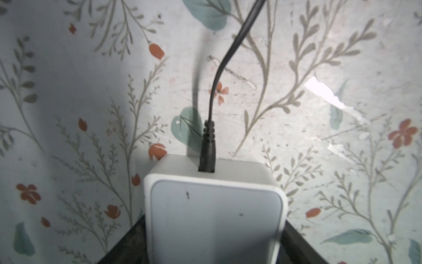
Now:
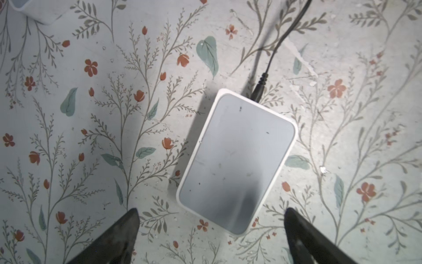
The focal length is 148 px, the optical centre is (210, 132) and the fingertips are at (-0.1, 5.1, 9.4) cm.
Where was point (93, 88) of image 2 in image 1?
[45, 217]
